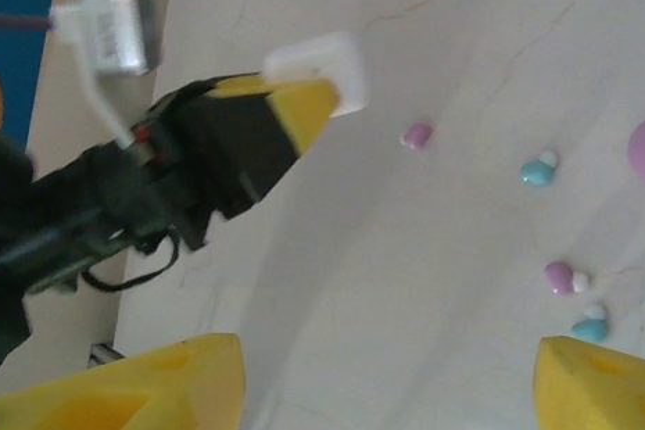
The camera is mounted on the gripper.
If this photo were printed on thin paper, held up to a light and viewed from the back, on which side would the tiny earbuds at pixel x=537, y=169 be: right or left? left
Shifting the gripper to the camera's right: is that moving closer to the tiny earbuds at pixel x=537, y=169? yes
